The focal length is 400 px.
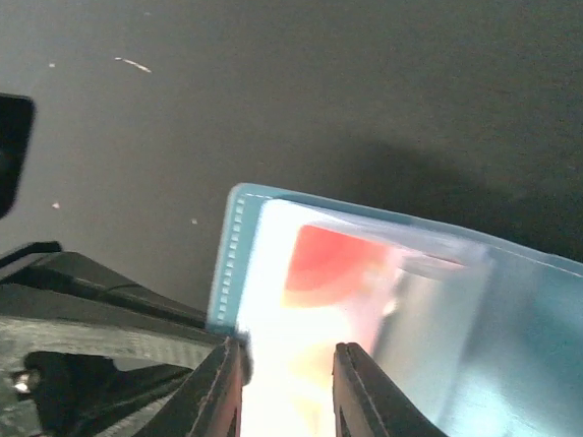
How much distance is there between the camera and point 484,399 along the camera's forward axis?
0.119 metres

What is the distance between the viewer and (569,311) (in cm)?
11.4

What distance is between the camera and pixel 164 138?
0.743ft

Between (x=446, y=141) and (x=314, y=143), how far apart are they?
0.175ft

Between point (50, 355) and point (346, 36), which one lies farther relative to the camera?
point (346, 36)

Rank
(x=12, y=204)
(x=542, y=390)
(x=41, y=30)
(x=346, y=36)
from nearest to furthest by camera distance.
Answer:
(x=542, y=390) → (x=12, y=204) → (x=346, y=36) → (x=41, y=30)

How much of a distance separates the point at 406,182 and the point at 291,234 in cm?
5.2

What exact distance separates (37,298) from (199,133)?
121mm

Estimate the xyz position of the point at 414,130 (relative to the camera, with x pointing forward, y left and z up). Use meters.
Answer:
(0.147, -0.045, 0.032)

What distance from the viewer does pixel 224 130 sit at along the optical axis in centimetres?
20.0

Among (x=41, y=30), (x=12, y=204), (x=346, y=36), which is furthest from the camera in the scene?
(x=41, y=30)

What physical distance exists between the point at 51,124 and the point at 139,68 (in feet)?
0.385

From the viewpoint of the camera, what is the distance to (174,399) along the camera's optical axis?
0.066 meters

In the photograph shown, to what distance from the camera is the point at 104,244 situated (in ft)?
0.845

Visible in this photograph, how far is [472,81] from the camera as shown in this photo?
0.448 feet

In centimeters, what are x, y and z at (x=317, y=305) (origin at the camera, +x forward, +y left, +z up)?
(12.7, -0.8, -2.8)

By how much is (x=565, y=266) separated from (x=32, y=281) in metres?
0.168

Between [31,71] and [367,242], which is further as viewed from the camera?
[31,71]

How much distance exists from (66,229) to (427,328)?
0.871 ft

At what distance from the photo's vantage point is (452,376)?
122mm

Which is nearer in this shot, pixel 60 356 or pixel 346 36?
pixel 60 356

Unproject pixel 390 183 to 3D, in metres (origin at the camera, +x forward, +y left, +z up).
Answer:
(0.151, -0.037, 0.013)

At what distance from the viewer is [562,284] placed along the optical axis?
0.384 feet
